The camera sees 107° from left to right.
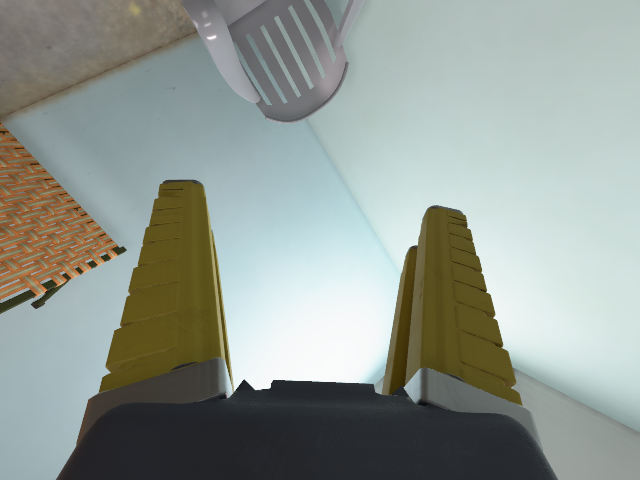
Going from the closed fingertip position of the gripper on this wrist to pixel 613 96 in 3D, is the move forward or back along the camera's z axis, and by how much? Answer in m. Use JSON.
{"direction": "forward", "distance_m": 0.385}

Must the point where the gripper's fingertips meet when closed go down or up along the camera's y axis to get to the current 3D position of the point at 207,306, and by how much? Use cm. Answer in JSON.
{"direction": "down", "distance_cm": 2.9}

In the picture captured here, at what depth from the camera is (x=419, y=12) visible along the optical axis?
726 mm

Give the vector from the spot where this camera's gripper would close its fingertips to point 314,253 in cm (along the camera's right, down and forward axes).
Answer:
(-3.7, 10.7, 157.1)

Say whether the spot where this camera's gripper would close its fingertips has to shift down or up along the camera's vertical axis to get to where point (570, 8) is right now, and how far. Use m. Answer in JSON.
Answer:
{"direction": "up", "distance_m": 0.478}

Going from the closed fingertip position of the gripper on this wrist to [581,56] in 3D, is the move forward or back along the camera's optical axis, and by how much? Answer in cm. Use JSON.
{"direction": "forward", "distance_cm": 38.6}

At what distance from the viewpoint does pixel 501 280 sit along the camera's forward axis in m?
1.138

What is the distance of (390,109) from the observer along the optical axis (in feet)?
3.395

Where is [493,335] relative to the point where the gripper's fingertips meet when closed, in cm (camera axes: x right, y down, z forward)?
(5.4, 3.8, -7.6)

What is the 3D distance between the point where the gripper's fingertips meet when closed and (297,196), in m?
1.538

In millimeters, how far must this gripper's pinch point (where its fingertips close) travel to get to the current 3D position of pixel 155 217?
81

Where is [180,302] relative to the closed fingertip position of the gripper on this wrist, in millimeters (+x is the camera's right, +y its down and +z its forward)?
(-37, 27, -79)

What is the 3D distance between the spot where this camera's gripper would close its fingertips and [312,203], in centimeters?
156.3

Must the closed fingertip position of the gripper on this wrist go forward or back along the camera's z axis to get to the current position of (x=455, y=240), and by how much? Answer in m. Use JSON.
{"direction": "back", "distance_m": 0.038}

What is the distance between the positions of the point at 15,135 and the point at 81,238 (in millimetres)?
640

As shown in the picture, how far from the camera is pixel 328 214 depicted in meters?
1.735

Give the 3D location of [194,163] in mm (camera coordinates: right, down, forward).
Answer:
(-746, -455, 1423)

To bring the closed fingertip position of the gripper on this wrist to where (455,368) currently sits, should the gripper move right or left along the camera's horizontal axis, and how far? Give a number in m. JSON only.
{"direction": "right", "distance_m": 0.038}

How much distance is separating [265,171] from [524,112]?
1.293m

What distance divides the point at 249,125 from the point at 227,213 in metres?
0.574
